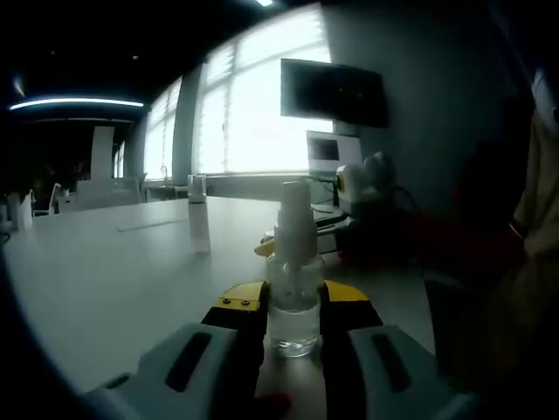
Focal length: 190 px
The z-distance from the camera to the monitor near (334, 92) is 0.8 metres.
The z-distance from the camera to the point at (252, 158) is 1.6 metres.
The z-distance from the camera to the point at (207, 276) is 0.2 metres.
